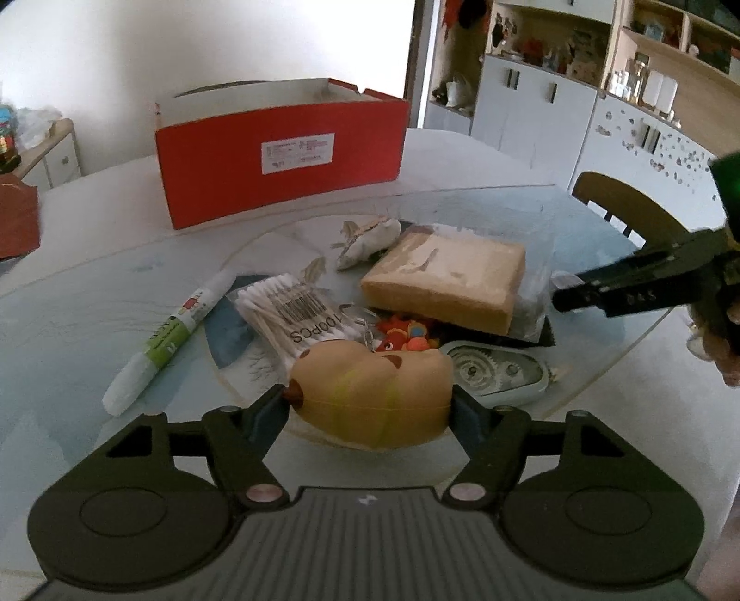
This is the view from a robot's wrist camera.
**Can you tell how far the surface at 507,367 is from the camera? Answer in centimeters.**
That's 20.7 centimeters.

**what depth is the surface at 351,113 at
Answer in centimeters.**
Maybe 32.5 centimeters.

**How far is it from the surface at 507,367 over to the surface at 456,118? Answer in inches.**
The distance is about 115.6 inches.

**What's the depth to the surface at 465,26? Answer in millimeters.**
The depth is 2226 millimeters.

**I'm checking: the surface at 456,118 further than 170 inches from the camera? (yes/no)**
no

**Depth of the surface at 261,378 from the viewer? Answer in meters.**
It's roughly 0.202 meters from the lens.

